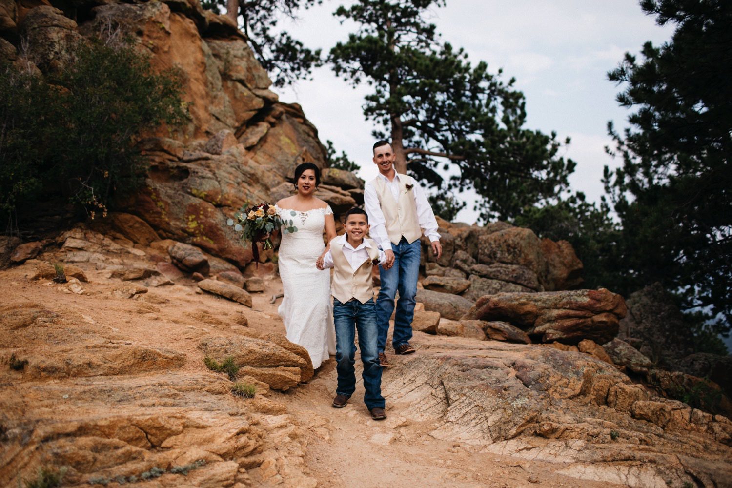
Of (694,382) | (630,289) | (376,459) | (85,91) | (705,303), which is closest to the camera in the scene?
(376,459)

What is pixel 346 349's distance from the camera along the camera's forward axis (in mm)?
5363

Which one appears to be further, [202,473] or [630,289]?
[630,289]

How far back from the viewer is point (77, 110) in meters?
10.4

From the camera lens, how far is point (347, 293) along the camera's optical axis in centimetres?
538

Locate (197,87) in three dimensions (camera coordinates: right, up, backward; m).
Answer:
(-5.15, 4.78, -15.57)

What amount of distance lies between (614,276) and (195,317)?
45.9ft

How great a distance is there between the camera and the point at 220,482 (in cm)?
334

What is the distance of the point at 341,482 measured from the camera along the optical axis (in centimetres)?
390

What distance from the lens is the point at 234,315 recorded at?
7297 millimetres

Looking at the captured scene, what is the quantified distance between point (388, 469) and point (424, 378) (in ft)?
6.06

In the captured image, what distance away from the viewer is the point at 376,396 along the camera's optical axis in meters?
5.32

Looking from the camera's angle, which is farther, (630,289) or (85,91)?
(630,289)

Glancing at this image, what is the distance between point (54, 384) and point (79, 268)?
4909mm

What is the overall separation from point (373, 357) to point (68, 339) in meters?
2.92

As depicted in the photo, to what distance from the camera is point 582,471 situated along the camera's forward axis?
436cm

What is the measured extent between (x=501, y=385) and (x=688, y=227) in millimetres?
9776

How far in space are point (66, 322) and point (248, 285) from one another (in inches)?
244

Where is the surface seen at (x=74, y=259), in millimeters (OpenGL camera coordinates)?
(-5464, -297, -9547)

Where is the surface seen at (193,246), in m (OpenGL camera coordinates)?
(-3.91, -0.06, -11.59)

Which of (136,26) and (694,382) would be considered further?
(136,26)

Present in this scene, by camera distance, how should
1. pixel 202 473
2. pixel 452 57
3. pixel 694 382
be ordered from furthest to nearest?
pixel 452 57
pixel 694 382
pixel 202 473

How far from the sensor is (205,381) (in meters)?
4.55
